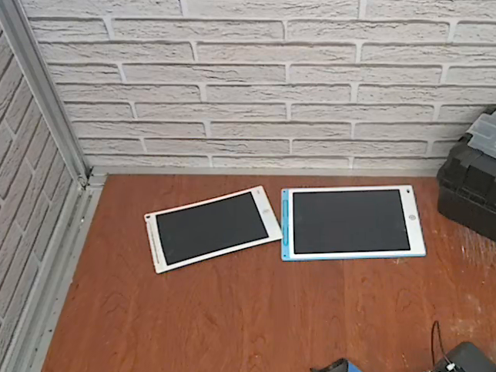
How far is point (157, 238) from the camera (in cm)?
110.4
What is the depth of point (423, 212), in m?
1.16
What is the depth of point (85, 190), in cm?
122.5
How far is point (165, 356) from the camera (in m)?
0.96
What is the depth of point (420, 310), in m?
1.02
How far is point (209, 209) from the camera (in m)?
1.17
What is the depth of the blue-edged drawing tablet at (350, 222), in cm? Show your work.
Edge pixels: (279, 224), (422, 220)
True size ≈ 29.1 cm
Apparent size = √((422 − 279)² + (224 − 220)²) = 143 px
Focal length ≈ 560 px
Distance = focal length × true size ÷ apparent size = 560 × 29.1 ÷ 143 = 114.0 cm
